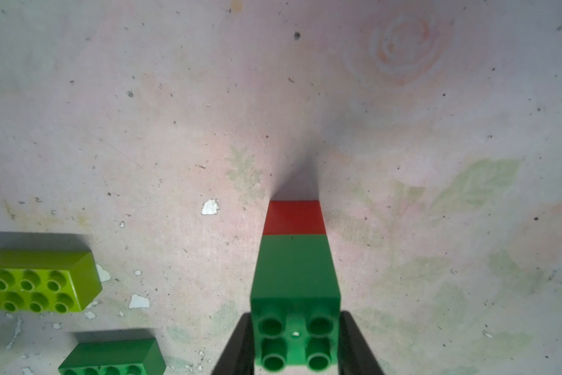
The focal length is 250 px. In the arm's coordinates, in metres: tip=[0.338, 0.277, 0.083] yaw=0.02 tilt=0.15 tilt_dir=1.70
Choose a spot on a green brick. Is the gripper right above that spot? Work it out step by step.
Green brick: pixel (295, 276)
Going straight down, the gripper lands at: (292, 321)
Gap right in the image: about 0.001 m
Gap up in the image: about 0.017 m
Image right, in the arm's axes = (cos(yaw), sin(yaw)) = (cos(0.02), sin(0.02)) = (1.000, 0.020)
Image up, in the arm's axes = (-sin(yaw), cos(yaw)) = (-0.020, 1.000)
Move = gap right * image right + gap up * image up = 0.001 * (1.000, 0.020) + 0.017 * (-0.020, 1.000) = (0.001, 0.017) m
New position = tip + move = (0.338, 0.277) + (0.001, 0.017) = (0.339, 0.294) m
Length of the move = sqrt(0.001^2 + 0.017^2) = 0.017 m
Lined up (within 0.02 m)? 0.017 < 0.02, so yes
